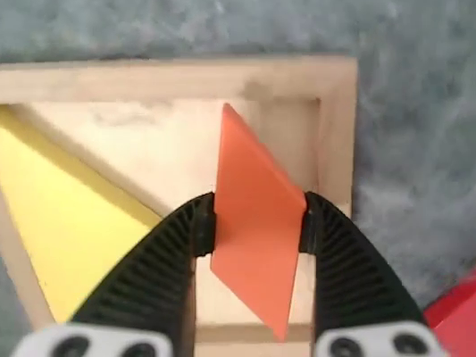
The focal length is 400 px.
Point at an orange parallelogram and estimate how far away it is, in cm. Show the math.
Pixel: (252, 170)
Opposite edges: (217, 218), (301, 226)
Span in the image = √((301 - 217)² + (226 - 218)²) = 84 px
Actual span ≈ 2.5 cm
Distance = focal length × actual span / span in the image = 400 × 2.5 / 84 = 11.9 cm
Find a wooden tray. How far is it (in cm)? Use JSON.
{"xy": [338, 161], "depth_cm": 12.5}
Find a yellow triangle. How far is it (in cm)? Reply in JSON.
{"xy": [68, 214], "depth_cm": 13.2}
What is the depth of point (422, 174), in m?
0.134
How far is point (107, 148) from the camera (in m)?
0.130
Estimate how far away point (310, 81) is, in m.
0.114
